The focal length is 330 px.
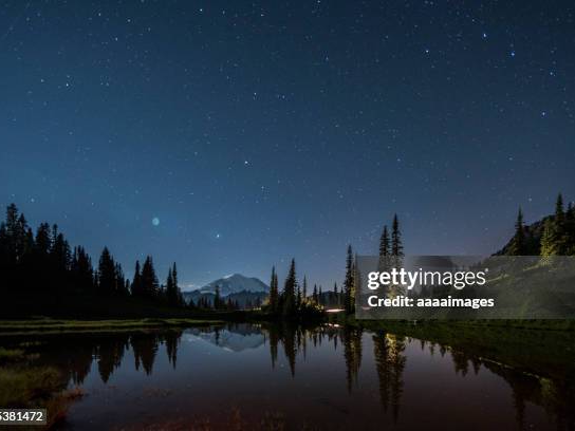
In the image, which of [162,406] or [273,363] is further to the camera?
[273,363]

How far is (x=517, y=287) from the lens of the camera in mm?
62380

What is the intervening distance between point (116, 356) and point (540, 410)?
33020mm

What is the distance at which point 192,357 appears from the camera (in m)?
33.1

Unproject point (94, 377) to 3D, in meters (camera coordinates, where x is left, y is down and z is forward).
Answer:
(13.40, 11.31, 23.32)

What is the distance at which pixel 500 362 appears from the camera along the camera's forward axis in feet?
84.2

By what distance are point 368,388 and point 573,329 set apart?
34.5 metres

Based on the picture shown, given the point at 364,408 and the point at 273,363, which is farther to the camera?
the point at 273,363

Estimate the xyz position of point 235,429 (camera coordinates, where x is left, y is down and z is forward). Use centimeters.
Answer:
(216, 891, 1376)

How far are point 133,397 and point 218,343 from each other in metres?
28.3

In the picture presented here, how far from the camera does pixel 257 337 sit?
54.2 m

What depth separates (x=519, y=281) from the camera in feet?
213

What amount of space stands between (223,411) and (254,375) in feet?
30.4

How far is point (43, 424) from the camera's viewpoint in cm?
1303

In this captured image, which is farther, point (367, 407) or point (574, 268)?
point (574, 268)

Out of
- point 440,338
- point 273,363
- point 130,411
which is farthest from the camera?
point 440,338

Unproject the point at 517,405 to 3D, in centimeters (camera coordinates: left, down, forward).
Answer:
(-1154, 953, 1617)

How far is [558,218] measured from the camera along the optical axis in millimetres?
66244

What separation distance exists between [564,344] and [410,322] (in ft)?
102

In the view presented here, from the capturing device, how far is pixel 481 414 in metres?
15.2

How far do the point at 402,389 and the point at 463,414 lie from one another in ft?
15.9

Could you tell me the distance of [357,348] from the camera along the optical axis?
37231mm

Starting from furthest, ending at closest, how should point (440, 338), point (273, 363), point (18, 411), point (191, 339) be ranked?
point (191, 339)
point (440, 338)
point (273, 363)
point (18, 411)
